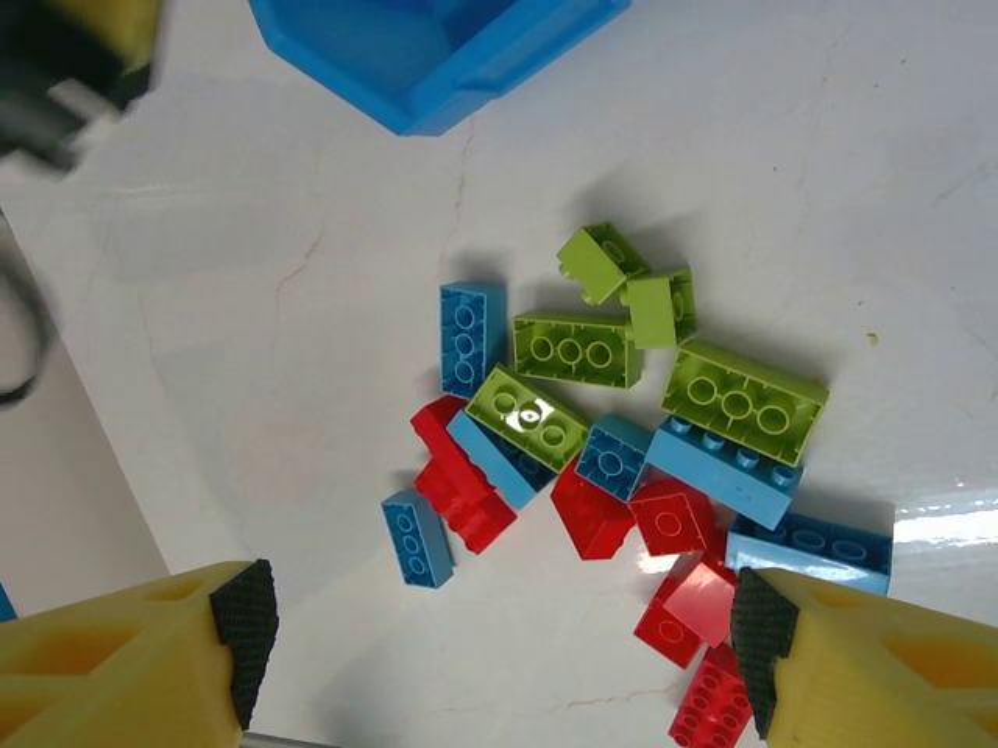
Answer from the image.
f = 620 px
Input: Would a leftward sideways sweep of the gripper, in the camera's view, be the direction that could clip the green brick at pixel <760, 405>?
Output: no
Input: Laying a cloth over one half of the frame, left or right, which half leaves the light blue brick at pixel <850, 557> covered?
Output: right
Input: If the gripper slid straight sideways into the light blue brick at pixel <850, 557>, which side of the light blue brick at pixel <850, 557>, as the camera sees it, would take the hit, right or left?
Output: left
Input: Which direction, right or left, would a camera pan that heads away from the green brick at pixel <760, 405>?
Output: left
